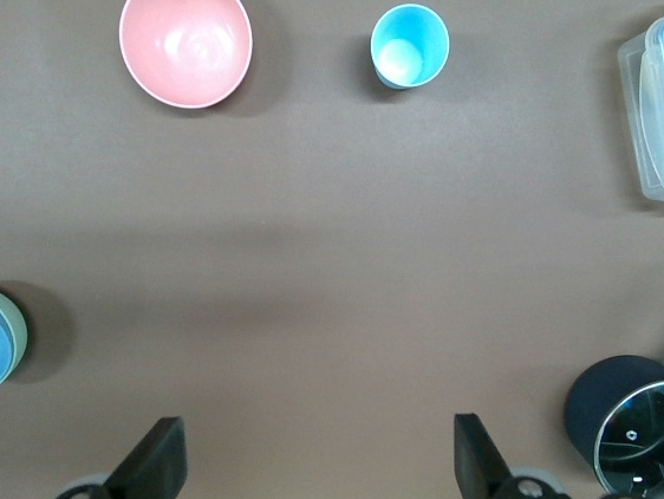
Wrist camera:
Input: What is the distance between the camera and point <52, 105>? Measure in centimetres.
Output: 53.5
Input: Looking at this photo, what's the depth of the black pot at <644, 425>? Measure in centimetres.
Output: 49.9
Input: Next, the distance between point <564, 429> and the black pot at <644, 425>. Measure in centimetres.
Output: 11.2
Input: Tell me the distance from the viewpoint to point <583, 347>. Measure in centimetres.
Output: 56.9
